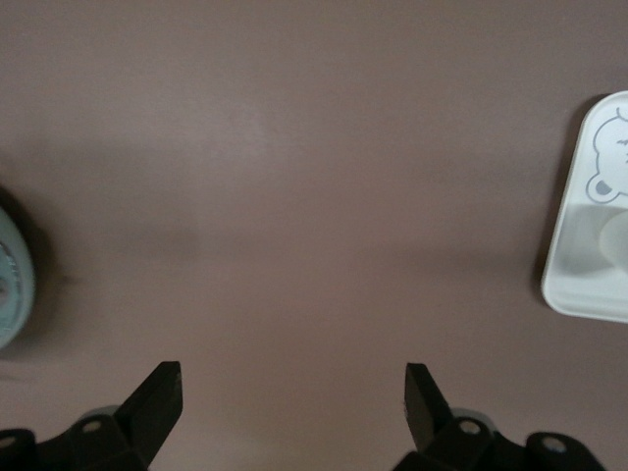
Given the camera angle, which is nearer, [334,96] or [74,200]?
[334,96]

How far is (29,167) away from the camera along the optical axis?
45.9 cm

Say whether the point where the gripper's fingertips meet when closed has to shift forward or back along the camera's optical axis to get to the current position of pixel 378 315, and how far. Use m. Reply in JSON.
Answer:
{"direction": "forward", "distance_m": 0.274}

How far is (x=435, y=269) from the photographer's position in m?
0.42

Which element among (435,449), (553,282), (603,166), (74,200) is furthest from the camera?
(74,200)

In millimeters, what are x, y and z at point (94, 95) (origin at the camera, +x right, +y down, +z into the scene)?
(-252, -163, 427)

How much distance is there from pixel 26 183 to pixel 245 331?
0.33 meters

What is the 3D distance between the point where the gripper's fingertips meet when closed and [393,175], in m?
0.28

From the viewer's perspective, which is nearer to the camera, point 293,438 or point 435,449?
point 435,449

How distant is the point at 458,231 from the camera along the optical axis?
1.325ft

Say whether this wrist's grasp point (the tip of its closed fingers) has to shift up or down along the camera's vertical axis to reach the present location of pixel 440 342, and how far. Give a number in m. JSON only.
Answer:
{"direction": "down", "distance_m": 0.056}

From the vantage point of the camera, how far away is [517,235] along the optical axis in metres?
0.40

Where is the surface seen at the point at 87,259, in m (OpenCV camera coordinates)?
(-0.289, 0.025, 0.477)

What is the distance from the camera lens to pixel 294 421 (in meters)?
0.49

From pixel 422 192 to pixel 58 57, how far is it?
431mm

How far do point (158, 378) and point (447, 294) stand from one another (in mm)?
350

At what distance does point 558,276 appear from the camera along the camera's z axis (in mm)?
393

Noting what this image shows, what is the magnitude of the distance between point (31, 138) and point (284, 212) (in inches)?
12.51

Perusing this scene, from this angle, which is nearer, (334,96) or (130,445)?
(130,445)

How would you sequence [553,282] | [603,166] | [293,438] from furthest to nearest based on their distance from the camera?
[293,438] > [553,282] > [603,166]

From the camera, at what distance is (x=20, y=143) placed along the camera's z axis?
454mm

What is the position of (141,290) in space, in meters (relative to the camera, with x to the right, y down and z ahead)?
(-0.220, 0.064, 0.476)

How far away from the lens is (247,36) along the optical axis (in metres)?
0.39

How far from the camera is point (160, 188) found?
441 millimetres

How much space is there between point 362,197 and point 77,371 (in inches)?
17.93

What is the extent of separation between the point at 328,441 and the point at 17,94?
564 mm

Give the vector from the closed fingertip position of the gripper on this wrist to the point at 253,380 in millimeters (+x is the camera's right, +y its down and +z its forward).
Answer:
(-70, 116, 317)
